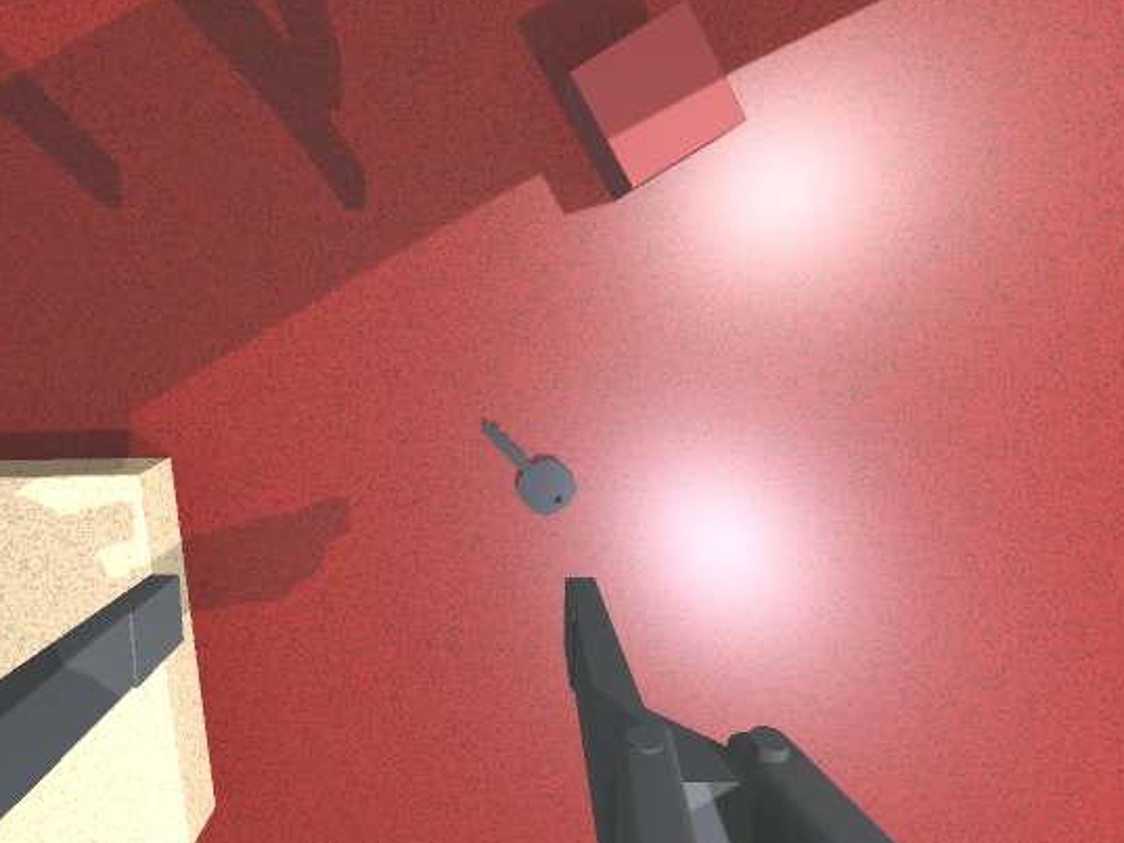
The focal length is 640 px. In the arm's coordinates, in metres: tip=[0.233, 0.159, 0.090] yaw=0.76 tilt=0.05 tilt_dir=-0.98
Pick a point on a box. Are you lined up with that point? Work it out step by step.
Box: pixel (5, 593)
Where the gripper would land: (455, 421)
Offset right in the image: about -0.196 m
Offset up in the image: about -0.074 m
Image right, in the arm's axes = (cos(yaw), sin(yaw)) = (cos(0.76), sin(0.76)) = (0.725, 0.689)
Image up, in the arm's axes = (-sin(yaw), cos(yaw)) = (-0.689, 0.725)
Move = offset right * image right + offset up * image up = -0.196 * (0.725, 0.689) + (-0.074) * (-0.689, 0.725) = (-0.091, -0.189) m
Goal = tip + move = (0.233, 0.159) + (-0.091, -0.189) = (0.142, -0.030) m
Distance to move = sqrt((-0.091)^2 + (-0.189)^2) = 0.210 m
Lined up (within 0.02 m)? 0.210 >= 0.02, so no
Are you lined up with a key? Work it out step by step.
Key: pixel (536, 475)
Where the gripper would land: (455, 421)
Offset right in the image: about 0.037 m
Offset up in the image: about -0.025 m
Image right, in the arm's axes = (cos(yaw), sin(yaw)) = (cos(0.76), sin(0.76)) = (0.725, 0.689)
Image up, in the arm's axes = (-sin(yaw), cos(yaw)) = (-0.689, 0.725)
Move = offset right * image right + offset up * image up = 0.037 * (0.725, 0.689) + (-0.025) * (-0.689, 0.725) = (0.044, 0.007) m
Goal = tip + move = (0.233, 0.159) + (0.044, 0.007) = (0.277, 0.166) m
Distance to move = sqrt(0.044^2 + 0.007^2) = 0.045 m
Lined up (within 0.02 m)? 0.045 >= 0.02, so no
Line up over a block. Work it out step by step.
Block: pixel (649, 101)
Where the gripper would land: (455, 421)
Offset right in the image: about 0.073 m
Offset up in the image: about 0.126 m
Image right, in the arm's axes = (cos(yaw), sin(yaw)) = (cos(0.76), sin(0.76)) = (0.725, 0.689)
Image up, in the arm's axes = (-sin(yaw), cos(yaw)) = (-0.689, 0.725)
Move = offset right * image right + offset up * image up = 0.073 * (0.725, 0.689) + 0.126 * (-0.689, 0.725) = (-0.034, 0.142) m
Goal = tip + move = (0.233, 0.159) + (-0.034, 0.142) = (0.199, 0.301) m
Distance to move = sqrt((-0.034)^2 + 0.142^2) = 0.146 m
Already lined up (within 0.02 m)? 0.146 >= 0.02, so no
